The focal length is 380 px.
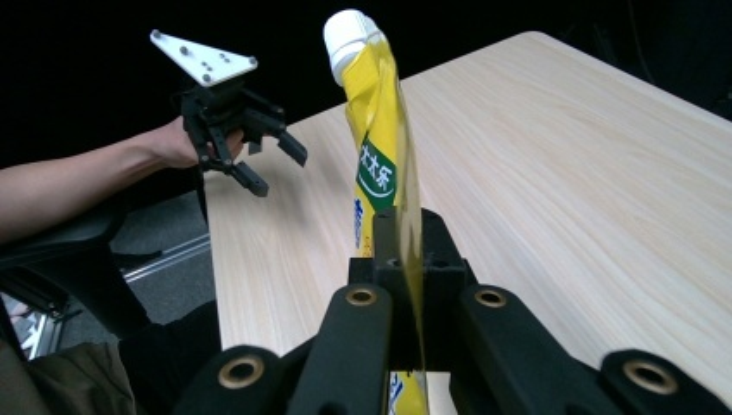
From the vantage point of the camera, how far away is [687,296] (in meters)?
0.30

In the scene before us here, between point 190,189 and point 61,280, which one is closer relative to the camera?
point 61,280

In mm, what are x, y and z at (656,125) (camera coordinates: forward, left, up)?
(438, -342, 96)

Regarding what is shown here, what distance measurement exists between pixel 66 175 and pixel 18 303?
1.23 meters

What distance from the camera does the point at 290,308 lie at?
379 mm

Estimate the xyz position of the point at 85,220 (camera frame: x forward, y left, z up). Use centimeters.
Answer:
(48.0, 36.1, -1.7)

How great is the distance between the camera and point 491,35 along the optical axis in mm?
1213

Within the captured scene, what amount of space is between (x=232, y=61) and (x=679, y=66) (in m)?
1.45

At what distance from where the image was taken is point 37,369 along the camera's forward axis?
0.42 m

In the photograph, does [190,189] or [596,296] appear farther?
[190,189]

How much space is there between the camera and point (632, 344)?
290 millimetres

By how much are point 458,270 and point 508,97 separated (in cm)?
52.0

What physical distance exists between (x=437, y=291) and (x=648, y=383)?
3.6 centimetres

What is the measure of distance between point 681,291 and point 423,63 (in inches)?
40.51

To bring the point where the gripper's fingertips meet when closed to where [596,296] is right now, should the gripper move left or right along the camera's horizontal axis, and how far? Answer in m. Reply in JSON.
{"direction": "right", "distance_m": 0.190}

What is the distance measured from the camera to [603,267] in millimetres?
337

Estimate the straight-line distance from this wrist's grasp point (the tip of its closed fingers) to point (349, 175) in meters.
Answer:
0.39

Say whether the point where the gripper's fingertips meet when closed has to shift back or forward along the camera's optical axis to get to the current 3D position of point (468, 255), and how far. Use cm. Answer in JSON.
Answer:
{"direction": "forward", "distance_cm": 26.3}

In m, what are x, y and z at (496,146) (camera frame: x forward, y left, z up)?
(0.472, -0.164, 0.077)

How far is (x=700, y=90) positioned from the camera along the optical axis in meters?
1.19

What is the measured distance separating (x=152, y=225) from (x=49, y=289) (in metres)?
0.39

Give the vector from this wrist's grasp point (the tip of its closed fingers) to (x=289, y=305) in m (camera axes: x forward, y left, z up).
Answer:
(0.270, 0.087, -0.093)

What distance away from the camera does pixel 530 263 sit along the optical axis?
35.4 cm

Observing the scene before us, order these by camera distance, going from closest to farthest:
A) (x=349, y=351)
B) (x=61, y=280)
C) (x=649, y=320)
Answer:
(x=349, y=351), (x=649, y=320), (x=61, y=280)

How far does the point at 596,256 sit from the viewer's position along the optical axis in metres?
0.34

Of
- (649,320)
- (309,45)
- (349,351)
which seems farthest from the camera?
(309,45)

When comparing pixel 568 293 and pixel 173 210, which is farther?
pixel 173 210
